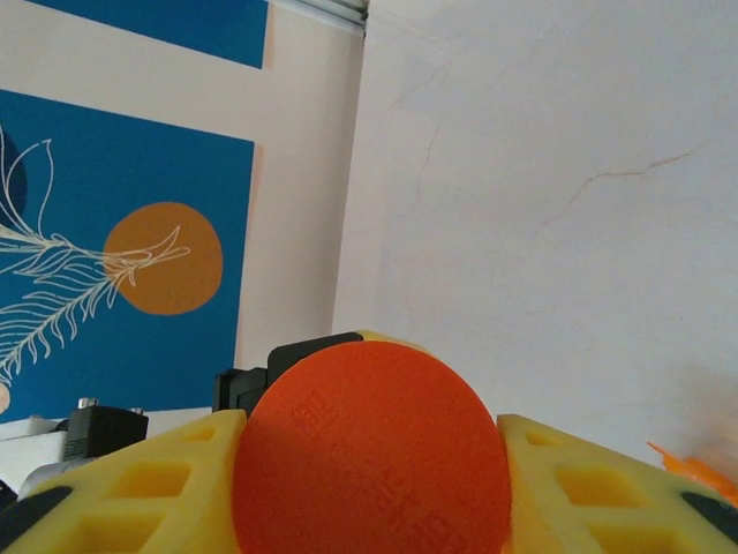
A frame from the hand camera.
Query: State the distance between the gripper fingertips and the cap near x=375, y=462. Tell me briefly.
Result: Measured at the fingertips, my distance to the cap near x=375, y=462 is 17 mm.
